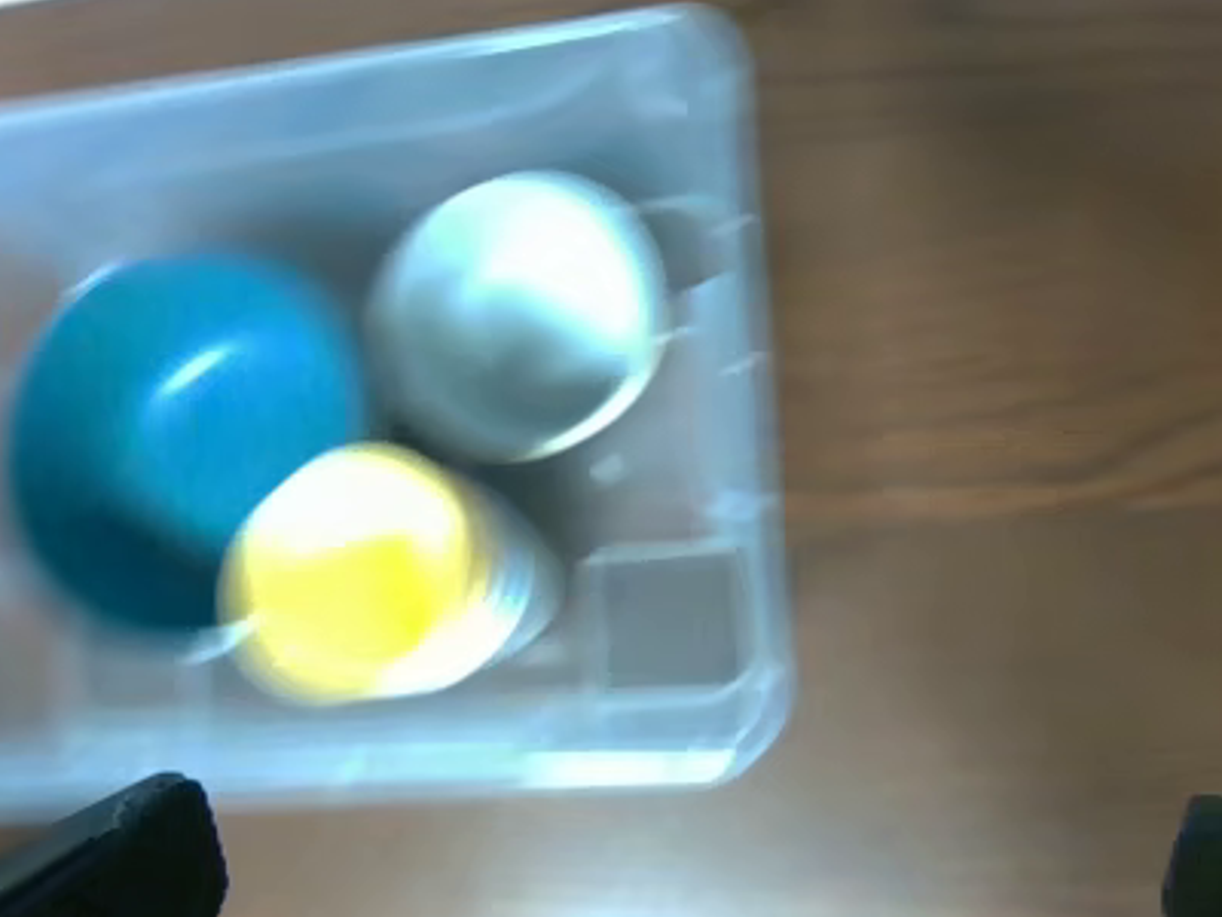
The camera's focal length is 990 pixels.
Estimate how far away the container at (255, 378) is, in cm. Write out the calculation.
True size: about 33.7 cm
Edges: (238, 71), (280, 804)
Apparent size = sqrt((280 - 238)^2 + (804 - 71)^2) = 734 px
Distance from the camera = focal length * true size / apparent size = 990 * 33.7 / 734 = 45.5 cm
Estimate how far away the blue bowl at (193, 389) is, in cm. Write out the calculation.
True size: about 16.2 cm
Edges: (53, 573), (289, 273)
Apparent size = sqrt((289 - 53)^2 + (573 - 273)^2) = 382 px
Distance from the camera = focal length * true size / apparent size = 990 * 16.2 / 382 = 42.0 cm
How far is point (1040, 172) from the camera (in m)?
0.472
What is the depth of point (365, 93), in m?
0.383
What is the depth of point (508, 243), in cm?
46.3
